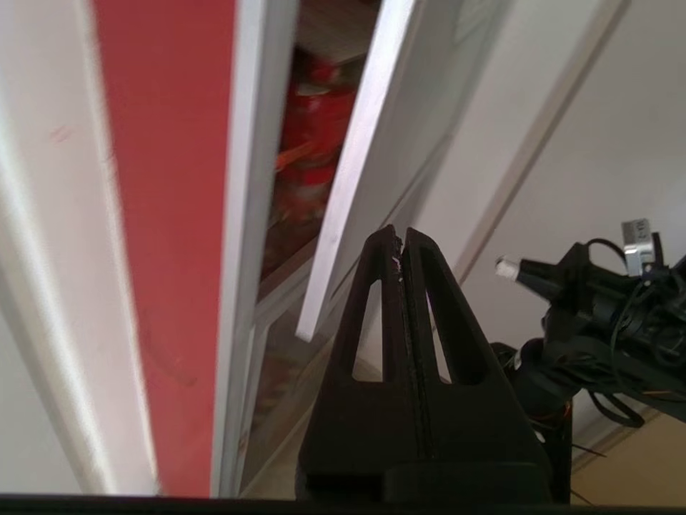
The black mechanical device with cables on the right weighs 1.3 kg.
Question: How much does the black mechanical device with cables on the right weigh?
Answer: It weighs 1.3 kg.

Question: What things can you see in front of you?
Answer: I can see a white frame with a red panel, a gap with red items inside, black gripper fingers, and a black mechanical device with cables.

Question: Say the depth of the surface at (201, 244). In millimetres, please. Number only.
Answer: 472

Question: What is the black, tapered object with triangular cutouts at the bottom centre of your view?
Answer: My gripper

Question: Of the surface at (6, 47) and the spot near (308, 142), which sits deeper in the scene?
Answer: spot near (308, 142)

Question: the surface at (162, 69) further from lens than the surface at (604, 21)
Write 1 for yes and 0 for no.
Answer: 0

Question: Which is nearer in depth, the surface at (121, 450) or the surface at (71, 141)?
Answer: surface at (71, 141)

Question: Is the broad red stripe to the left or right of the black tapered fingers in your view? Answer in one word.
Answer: Left

